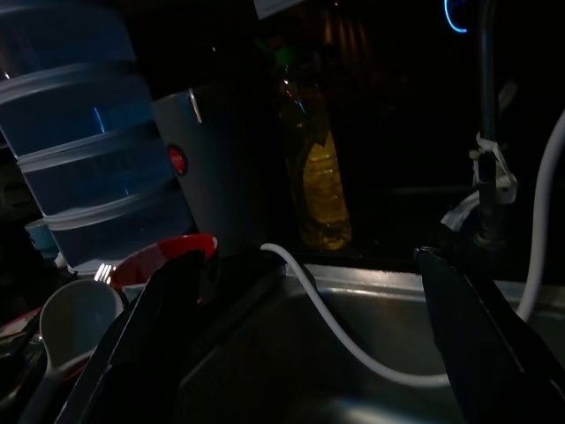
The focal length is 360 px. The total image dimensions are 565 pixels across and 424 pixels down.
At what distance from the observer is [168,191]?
24.27 inches

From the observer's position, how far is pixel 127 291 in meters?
0.361

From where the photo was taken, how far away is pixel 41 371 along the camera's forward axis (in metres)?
0.346

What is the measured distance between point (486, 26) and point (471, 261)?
0.765ft

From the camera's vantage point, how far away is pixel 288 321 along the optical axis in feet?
1.485

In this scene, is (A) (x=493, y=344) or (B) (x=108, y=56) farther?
(B) (x=108, y=56)

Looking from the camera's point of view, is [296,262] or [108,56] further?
[108,56]

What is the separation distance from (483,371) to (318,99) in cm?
39.7

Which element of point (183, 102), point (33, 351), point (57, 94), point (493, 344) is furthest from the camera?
point (57, 94)

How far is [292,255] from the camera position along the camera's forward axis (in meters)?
0.500

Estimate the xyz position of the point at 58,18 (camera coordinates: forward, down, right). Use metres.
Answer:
(0.520, -0.273, -0.327)

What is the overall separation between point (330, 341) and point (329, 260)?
0.339 ft

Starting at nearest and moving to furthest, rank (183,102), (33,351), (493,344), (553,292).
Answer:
(493,344)
(553,292)
(33,351)
(183,102)

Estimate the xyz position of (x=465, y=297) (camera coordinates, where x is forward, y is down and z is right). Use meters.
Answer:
(0.080, 0.021, 0.042)

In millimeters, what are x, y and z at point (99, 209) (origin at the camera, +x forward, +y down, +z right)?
(555, 8, -287)

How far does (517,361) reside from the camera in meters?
0.064

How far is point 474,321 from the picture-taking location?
0.077 m

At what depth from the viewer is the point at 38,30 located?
1.698 feet

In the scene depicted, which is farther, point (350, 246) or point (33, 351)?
point (350, 246)

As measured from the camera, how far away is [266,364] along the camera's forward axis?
1.448 ft

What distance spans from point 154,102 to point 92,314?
0.927ft

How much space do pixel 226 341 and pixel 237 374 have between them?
0.134 ft

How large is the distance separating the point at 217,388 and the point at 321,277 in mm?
183
